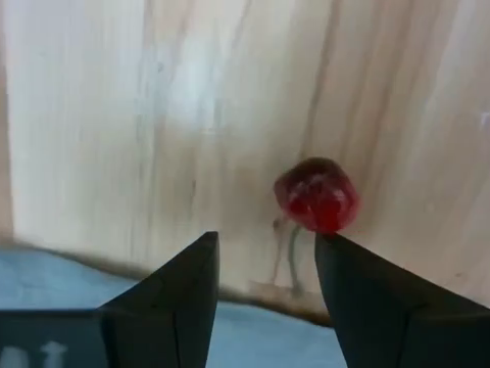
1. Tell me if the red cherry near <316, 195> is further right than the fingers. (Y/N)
Y
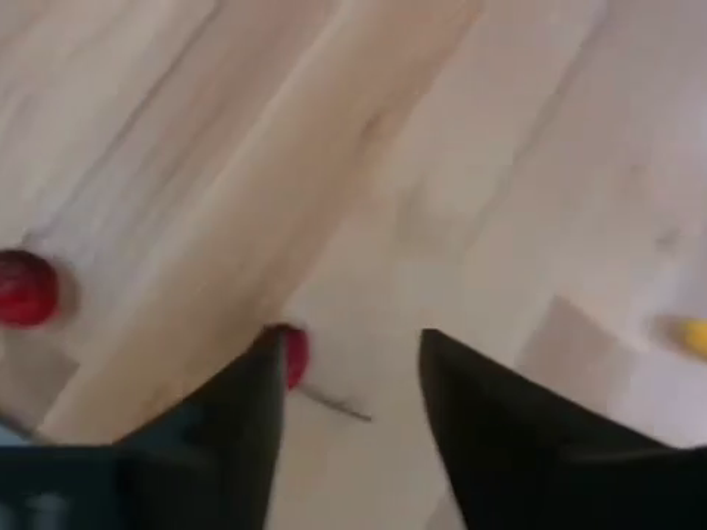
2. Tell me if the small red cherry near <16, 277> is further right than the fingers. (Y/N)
N
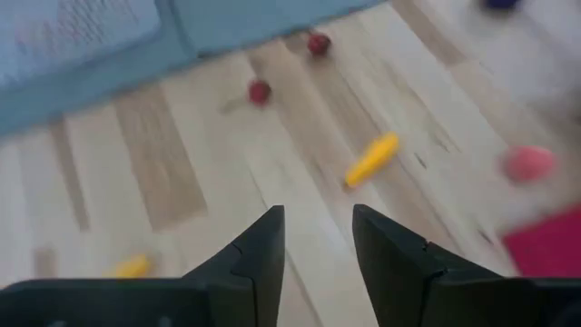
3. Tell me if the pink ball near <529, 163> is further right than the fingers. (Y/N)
Y
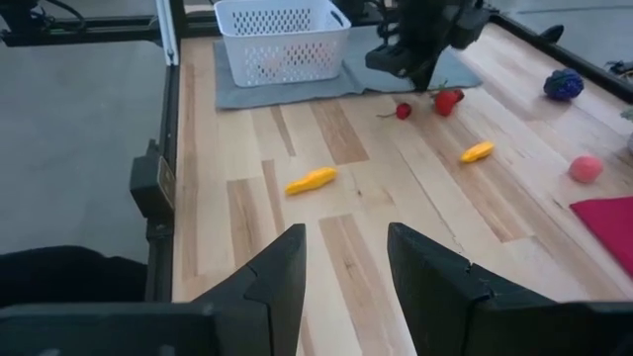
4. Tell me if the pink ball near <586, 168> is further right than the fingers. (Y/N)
Y
